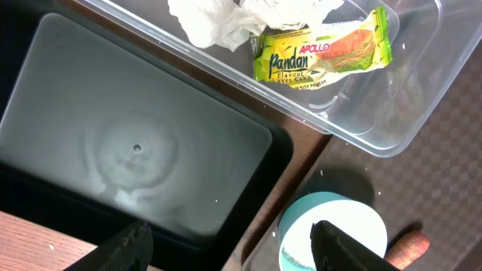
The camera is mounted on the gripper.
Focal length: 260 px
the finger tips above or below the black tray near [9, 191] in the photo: Below.
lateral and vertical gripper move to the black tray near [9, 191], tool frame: 8.5 in left, 3.2 in down.
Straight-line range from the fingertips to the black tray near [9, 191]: 10.5 in.
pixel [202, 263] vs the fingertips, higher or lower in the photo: Lower.
